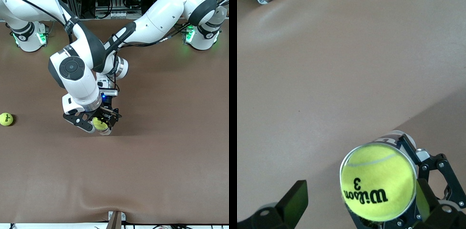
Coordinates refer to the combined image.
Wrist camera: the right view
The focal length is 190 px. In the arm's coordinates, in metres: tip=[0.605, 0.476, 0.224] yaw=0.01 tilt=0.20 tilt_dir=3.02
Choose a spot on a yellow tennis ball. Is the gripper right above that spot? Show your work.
Yellow tennis ball: pixel (378, 187)
Where the gripper would land: (362, 180)
Error right in the image ≈ 0.014 m
Error up in the image ≈ -0.005 m
Image right, in the arm's axes = (cos(yaw), sin(yaw)) = (cos(0.01), sin(0.01)) = (1.000, 0.010)
Image up, in the arm's axes = (-sin(yaw), cos(yaw)) = (-0.010, 1.000)
Move = error right · image right + error up · image up = 0.014 · (1.000, 0.010) + (-0.005) · (-0.010, 1.000) = (0.014, -0.005) m
New position = tip + move = (0.605, 0.476) + (0.014, -0.005) = (0.619, 0.471) m
Distance to move = √(0.014² + (-0.005)²) = 0.015 m
Lined up (within 0.02 m)? 0.015 < 0.02, so yes
